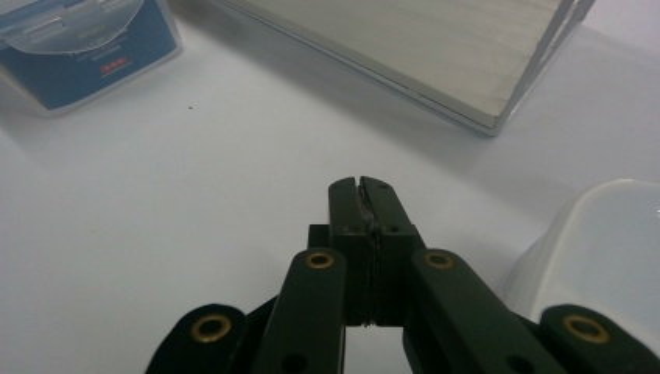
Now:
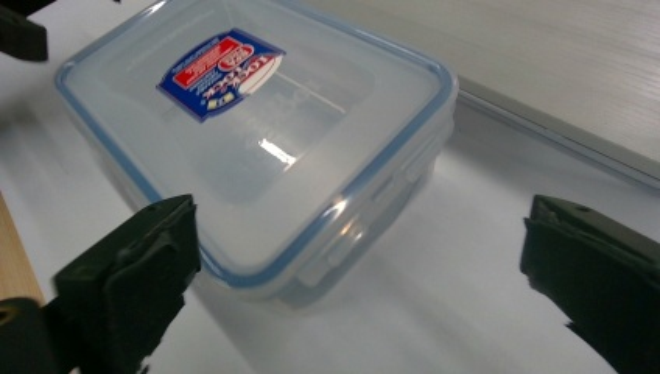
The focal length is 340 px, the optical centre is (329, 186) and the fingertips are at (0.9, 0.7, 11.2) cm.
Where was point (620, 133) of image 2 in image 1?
[454, 88]
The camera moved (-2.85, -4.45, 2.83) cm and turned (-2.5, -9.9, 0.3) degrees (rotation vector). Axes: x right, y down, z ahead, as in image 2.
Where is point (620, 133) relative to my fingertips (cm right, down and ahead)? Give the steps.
Same point in image 1: (454, 88)
Lens distortion: small
With the camera's turn undone = (454, 88) rotated by (2.5, 9.9, -0.3) degrees = (528, 62)
Parallax in x = 528 - 620 = -92 px
Pixels from centre = 528 - 329 = 199 px
Depth = (focal length × move right - pixels from centre × move ahead) / parallax = (340 × (-2.85) - 199 × 2.83) / (-92) = (-969 - 563.17) / (-92) = -1532.17 / (-92) = 16.7 cm
Right of the camera ≈ 14.5 cm
Down from the camera ≈ -2.6 cm
Offset = (right, down, depth) - fingertips = (14.5, -2.6, 16.7) - (0.9, 0.7, 11.2) = (13.6, -3.3, 5.5) cm
Between the fingers? no
